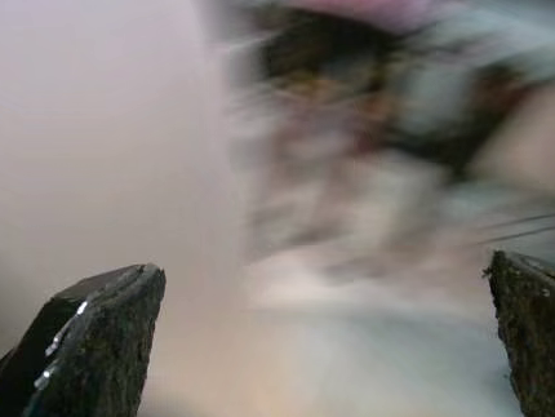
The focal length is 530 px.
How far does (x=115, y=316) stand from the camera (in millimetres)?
79

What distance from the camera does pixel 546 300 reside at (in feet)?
0.27

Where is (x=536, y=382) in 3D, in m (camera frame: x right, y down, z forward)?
(0.043, 0.029, 0.087)

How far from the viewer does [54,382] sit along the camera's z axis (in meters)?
0.06

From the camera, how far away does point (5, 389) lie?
2.42 inches

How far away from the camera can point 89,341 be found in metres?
0.07

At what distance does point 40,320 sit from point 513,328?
0.261 ft

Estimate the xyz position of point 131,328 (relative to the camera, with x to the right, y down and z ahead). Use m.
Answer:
(-0.025, 0.020, 0.088)

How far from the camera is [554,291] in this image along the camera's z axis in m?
0.08

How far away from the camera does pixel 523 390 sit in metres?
0.09

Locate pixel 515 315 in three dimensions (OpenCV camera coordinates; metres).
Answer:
(0.042, 0.019, 0.093)

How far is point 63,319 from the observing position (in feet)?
0.24

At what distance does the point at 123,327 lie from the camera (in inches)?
3.27
